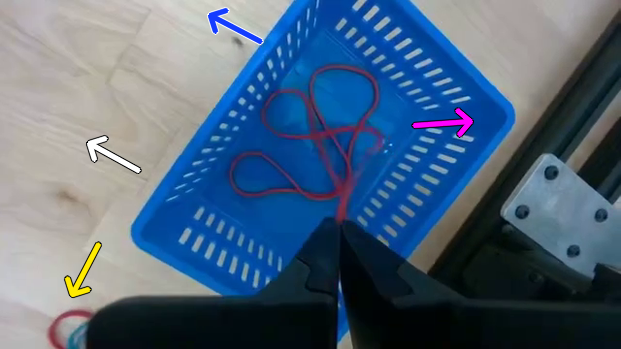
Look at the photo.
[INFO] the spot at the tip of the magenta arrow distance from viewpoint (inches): 6.4
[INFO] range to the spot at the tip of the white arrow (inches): 6.9
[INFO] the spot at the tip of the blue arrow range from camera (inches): 6.8
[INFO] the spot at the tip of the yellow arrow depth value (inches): 7.4
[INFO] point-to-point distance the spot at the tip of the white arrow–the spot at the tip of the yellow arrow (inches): 3.7
